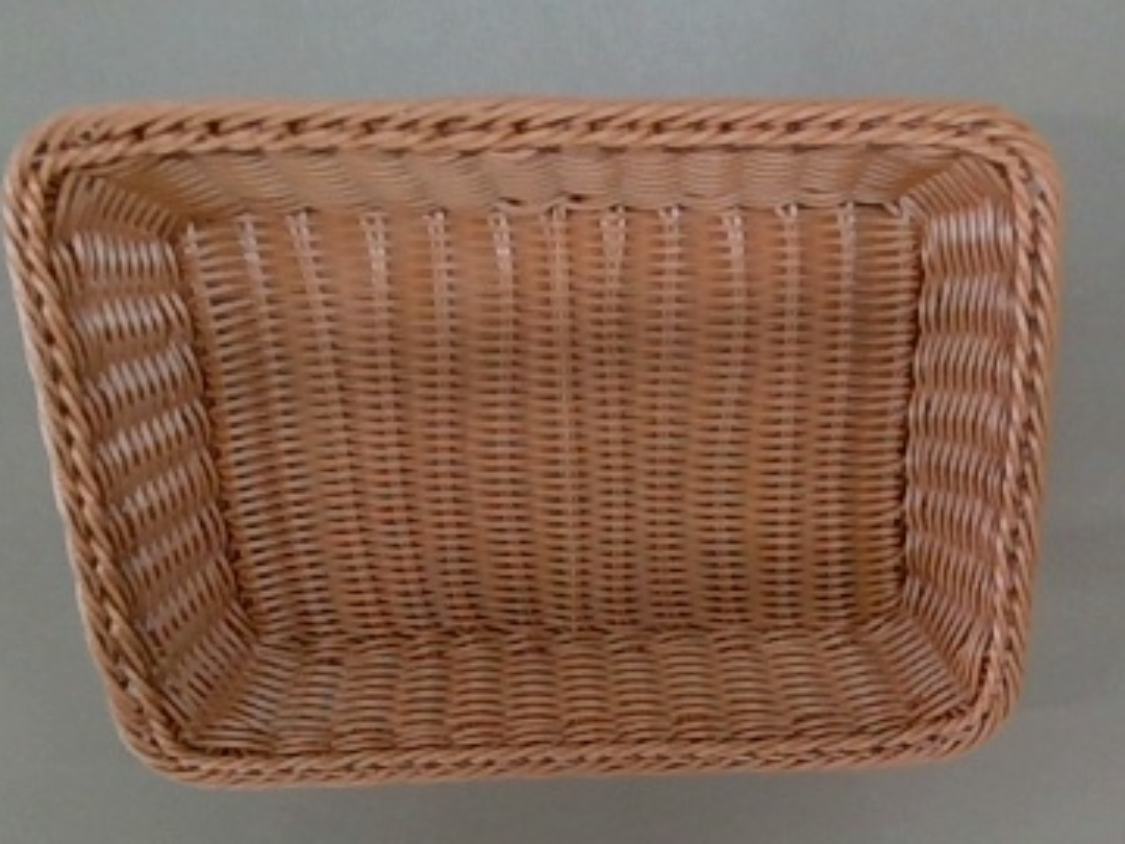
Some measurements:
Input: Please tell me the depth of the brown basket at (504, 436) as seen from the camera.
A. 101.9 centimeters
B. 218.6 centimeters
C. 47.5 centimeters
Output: C
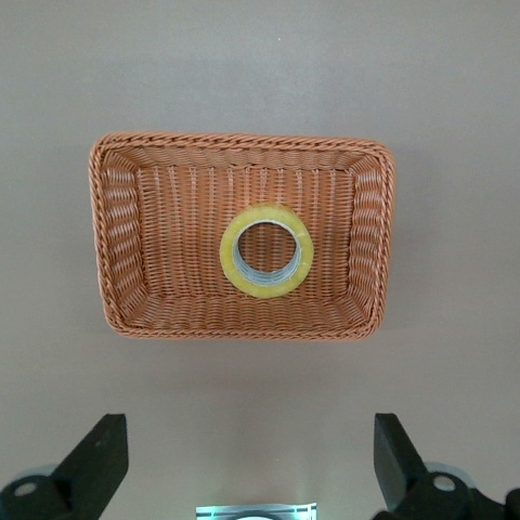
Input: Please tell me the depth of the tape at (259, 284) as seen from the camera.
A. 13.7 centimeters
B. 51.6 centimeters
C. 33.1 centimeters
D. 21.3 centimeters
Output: B
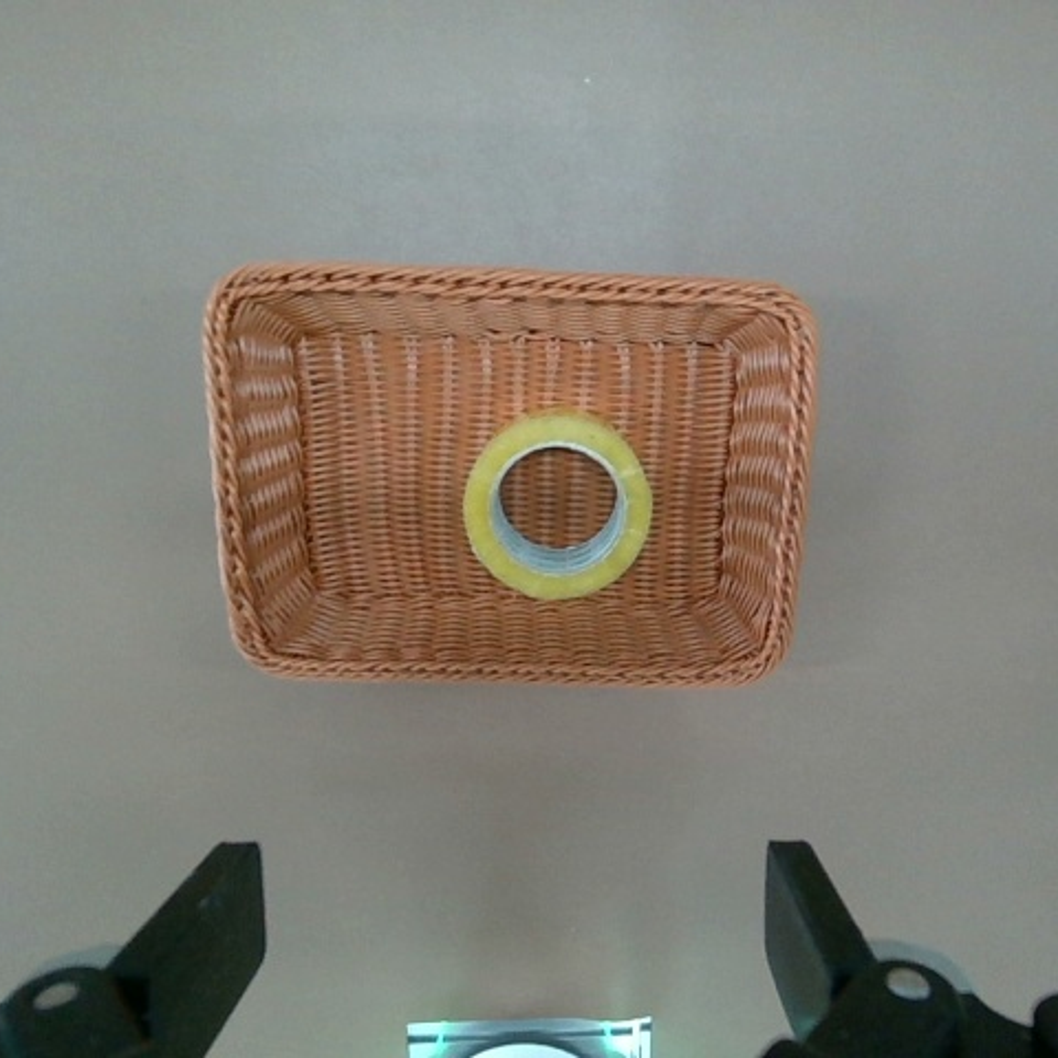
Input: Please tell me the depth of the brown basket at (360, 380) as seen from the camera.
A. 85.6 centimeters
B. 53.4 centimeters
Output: B
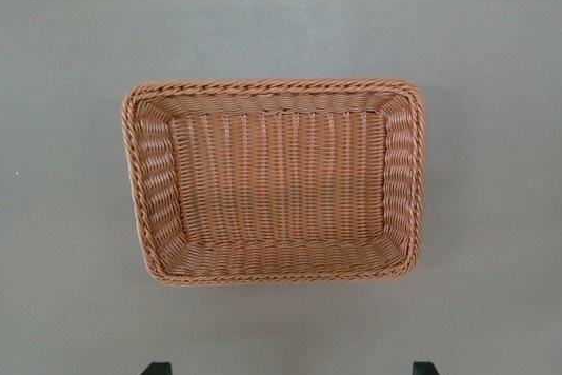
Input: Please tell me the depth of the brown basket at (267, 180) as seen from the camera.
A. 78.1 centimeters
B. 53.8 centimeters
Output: B
